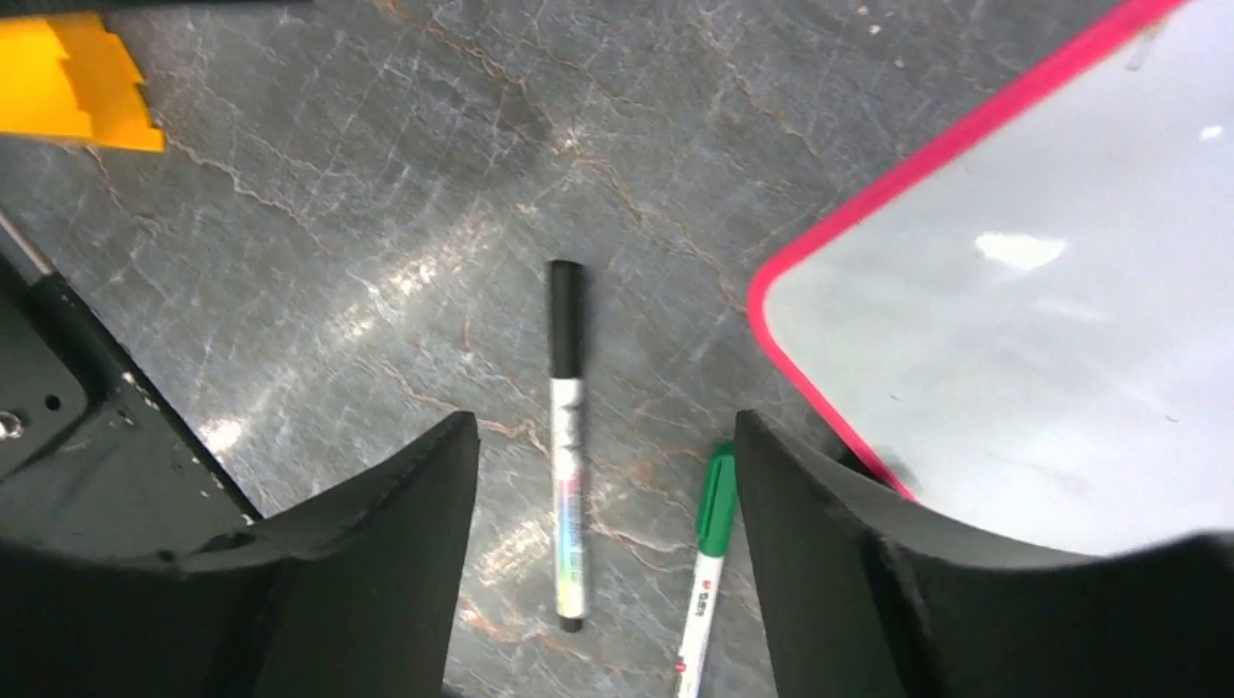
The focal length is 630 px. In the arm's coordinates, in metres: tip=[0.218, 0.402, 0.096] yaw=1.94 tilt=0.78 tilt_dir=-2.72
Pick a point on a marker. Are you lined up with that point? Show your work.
Marker: pixel (568, 393)
Spot straight below the gripper: (624, 373)
Error right in the image: about -0.020 m
Error up in the image: about -0.007 m
Image right, in the arm's axes = (cos(yaw), sin(yaw)) = (cos(1.94), sin(1.94)) = (-0.361, 0.933)
Image up, in the arm's axes = (-sin(yaw), cos(yaw)) = (-0.933, -0.361)
Move = error right * image right + error up * image up = -0.020 * (-0.361, 0.933) + (-0.007) * (-0.933, -0.361) = (0.014, -0.016) m
Target = tip + move = (0.218, 0.402) + (0.014, -0.016) = (0.232, 0.386) m
Distance to move = sqrt(0.014^2 + (-0.016)^2) = 0.021 m
Lined up (within 0.02 m)? 0.021 >= 0.02, so no
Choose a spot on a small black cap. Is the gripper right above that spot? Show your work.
Small black cap: pixel (568, 327)
Spot straight below the gripper: (624, 373)
Error right in the image: about -0.020 m
Error up in the image: about 0.017 m
Image right, in the arm's axes = (cos(yaw), sin(yaw)) = (cos(1.94), sin(1.94)) = (-0.361, 0.933)
Image up, in the arm's axes = (-sin(yaw), cos(yaw)) = (-0.933, -0.361)
Move = error right * image right + error up * image up = -0.020 * (-0.361, 0.933) + 0.017 * (-0.933, -0.361) = (-0.009, -0.025) m
Target = tip + move = (0.218, 0.402) + (-0.009, -0.025) = (0.209, 0.377) m
Distance to move = sqrt((-0.009)^2 + (-0.025)^2) = 0.027 m
Lined up (within 0.02 m)? 0.027 >= 0.02, so no
